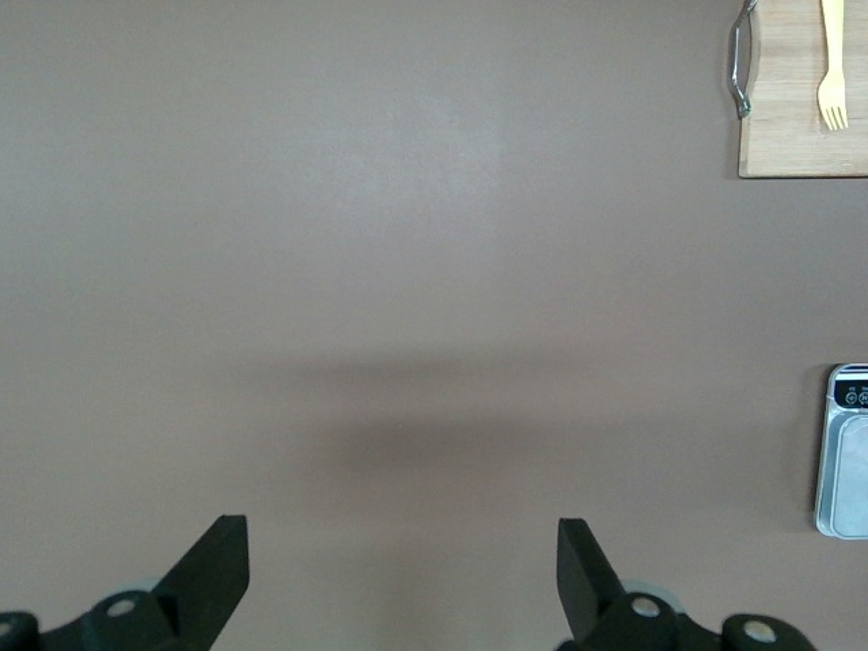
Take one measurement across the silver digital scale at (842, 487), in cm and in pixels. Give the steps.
Real size: about 19.3 cm
Edges: (841, 366), (841, 537)
Size in the image = 537 - 366 = 171 px
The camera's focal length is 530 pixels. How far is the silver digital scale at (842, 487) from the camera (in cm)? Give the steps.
Distance = focal length * real size / size in the image = 530 * 19.3 / 171 = 59.8 cm
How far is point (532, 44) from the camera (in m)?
0.525
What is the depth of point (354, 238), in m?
0.552
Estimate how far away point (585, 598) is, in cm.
12.3
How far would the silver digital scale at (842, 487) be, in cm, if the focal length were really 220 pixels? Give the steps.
Distance = focal length * real size / size in the image = 220 * 19.3 / 171 = 24.8 cm
